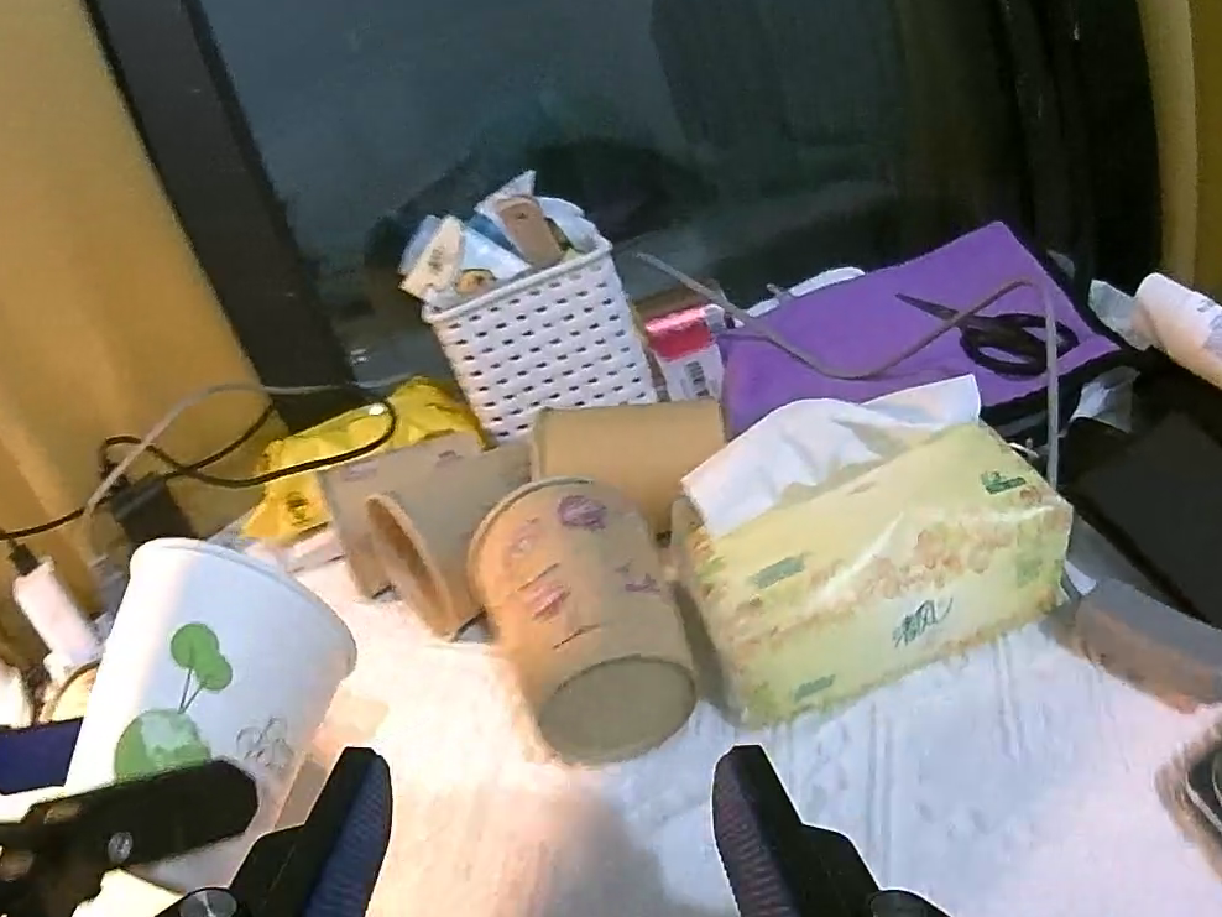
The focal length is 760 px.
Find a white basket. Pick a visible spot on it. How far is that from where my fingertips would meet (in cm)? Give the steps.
Where the fingertips would meet: at (560, 773), depth ≈ 12.9 cm
White basket: at (544, 342), depth ≈ 37.6 cm
Forward = object depth - fingertip depth = 37.6 - 12.9 = 24.7 cm
Right of the fingertips ≈ -0.6 cm
Down from the fingertips ≈ -14.9 cm
Straight-line distance = √(forward² + right² + down²) = √(24.7² + (-0.6)² + (-14.9)²) = 28.9 cm
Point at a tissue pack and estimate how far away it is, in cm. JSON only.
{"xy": [922, 553], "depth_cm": 20.8}
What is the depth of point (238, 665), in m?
0.18
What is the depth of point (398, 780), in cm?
27.8
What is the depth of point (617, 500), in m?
0.27
